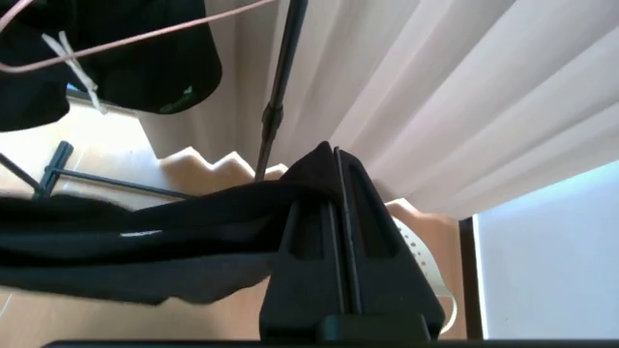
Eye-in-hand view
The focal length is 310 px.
[INFO] farther object (the surface at (102,164) | the surface at (269,37)): the surface at (102,164)
[INFO] farther object (the surface at (556,158) | the surface at (316,17)): the surface at (556,158)
[INFO] farther object (the surface at (226,38) | the surface at (163,126)): the surface at (163,126)
